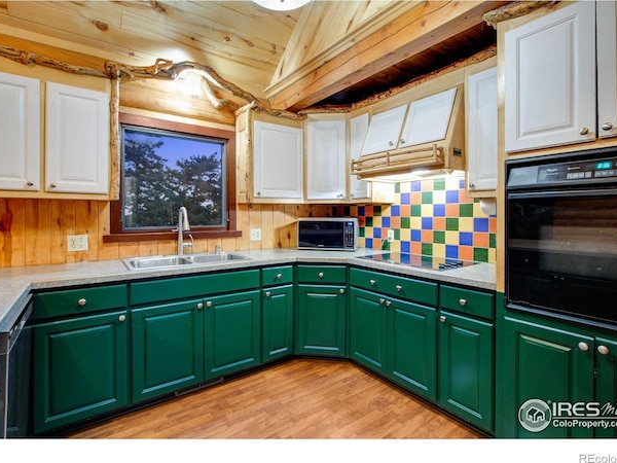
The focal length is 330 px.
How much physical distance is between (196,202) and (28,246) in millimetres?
1173

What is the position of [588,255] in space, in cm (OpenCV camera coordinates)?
(120, 10, 139)

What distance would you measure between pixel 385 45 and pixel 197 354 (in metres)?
2.36

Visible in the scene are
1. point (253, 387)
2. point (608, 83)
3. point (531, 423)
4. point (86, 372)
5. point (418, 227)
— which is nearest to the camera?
point (608, 83)

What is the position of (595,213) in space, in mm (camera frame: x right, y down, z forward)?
(1205, -75, 1362)

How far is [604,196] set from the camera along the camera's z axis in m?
1.32

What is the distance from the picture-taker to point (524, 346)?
1.58 metres

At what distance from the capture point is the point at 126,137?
2.59 m

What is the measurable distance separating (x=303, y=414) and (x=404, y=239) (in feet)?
5.32

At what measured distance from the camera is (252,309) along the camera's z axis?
2.48 m

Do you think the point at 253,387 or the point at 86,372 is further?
the point at 253,387

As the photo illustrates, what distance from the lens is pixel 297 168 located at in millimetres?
3058

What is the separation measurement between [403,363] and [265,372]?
106 centimetres

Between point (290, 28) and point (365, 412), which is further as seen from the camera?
point (290, 28)

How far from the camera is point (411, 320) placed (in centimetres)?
215

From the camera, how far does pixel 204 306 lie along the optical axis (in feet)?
7.42

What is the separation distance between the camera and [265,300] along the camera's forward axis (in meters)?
2.55

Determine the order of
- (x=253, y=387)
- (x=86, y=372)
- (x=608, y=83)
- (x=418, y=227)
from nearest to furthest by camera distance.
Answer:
(x=608, y=83), (x=86, y=372), (x=253, y=387), (x=418, y=227)

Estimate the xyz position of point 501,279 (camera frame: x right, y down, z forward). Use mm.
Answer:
(989, 245, 1677)

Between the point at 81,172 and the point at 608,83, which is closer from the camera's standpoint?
the point at 608,83

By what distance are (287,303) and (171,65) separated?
2.00 meters

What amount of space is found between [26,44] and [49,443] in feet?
7.57

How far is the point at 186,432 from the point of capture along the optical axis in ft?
6.21
